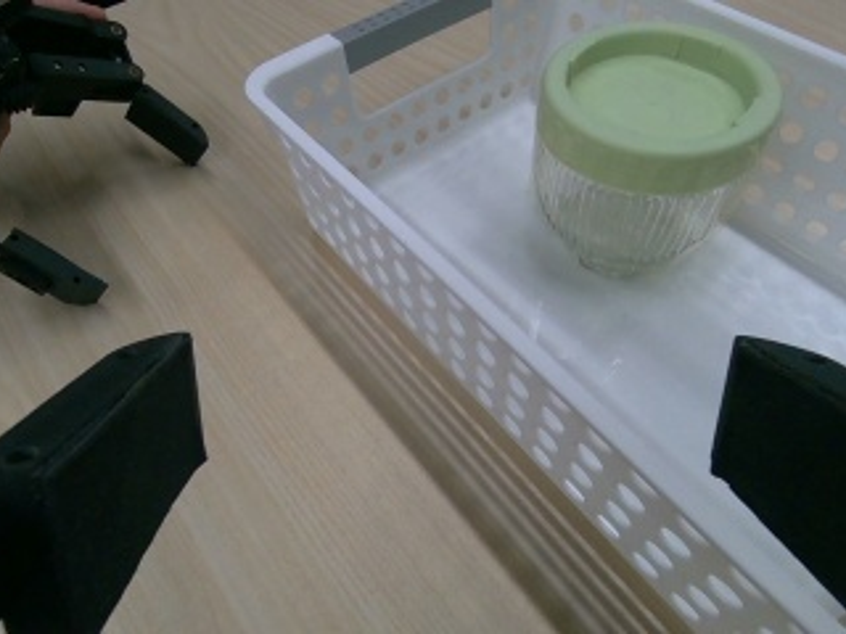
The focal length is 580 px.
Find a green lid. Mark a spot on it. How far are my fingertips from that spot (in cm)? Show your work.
Where the fingertips would meet: pixel (446, 350), depth ≈ 11.2 cm
Green lid: pixel (659, 99), depth ≈ 20.7 cm
Ahead = object depth − fingertip depth = 20.7 − 11.2 = 9.5 cm
Right of the fingertips ≈ 8.5 cm
Down from the fingertips ≈ -8.5 cm
Distance = √(ahead² + right² + down²) = √(9.5² + 8.5² + (-8.5)²) = 15.3 cm
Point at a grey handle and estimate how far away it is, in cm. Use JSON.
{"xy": [360, 38], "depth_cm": 23.1}
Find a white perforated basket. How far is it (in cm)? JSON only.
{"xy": [585, 355], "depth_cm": 22.4}
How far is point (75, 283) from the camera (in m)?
0.235
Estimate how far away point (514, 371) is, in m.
0.164
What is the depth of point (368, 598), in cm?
18.0
